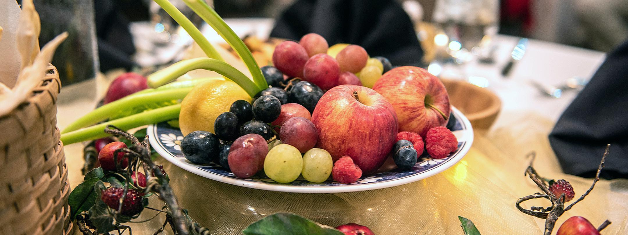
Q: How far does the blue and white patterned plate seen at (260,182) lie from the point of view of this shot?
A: 36.7 centimetres
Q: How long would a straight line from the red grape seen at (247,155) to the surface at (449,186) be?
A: 18.1 centimetres
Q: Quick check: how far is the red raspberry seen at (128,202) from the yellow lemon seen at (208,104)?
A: 12.3 centimetres
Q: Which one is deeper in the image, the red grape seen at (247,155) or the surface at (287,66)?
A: The surface at (287,66)
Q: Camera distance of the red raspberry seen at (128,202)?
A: 33.0 centimetres
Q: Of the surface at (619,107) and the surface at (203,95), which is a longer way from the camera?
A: The surface at (619,107)
